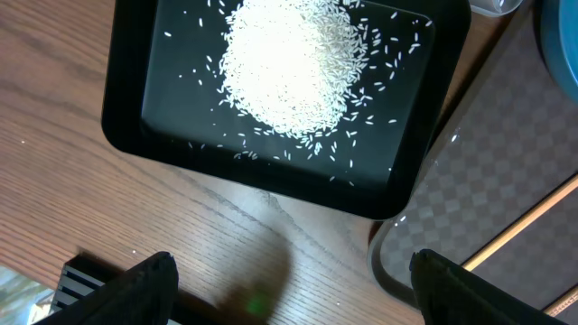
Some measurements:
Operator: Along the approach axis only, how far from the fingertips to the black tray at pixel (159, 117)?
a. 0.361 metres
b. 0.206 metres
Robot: b.
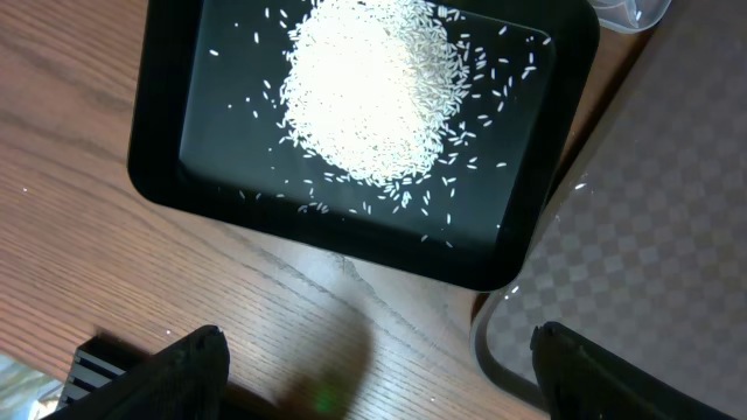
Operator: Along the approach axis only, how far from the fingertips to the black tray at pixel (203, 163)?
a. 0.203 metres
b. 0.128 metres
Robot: a.
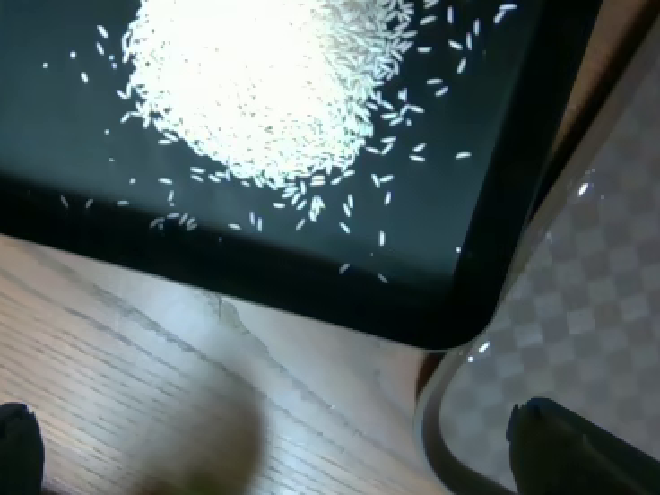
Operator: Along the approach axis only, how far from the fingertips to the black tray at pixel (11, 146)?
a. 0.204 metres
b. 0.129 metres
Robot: a.
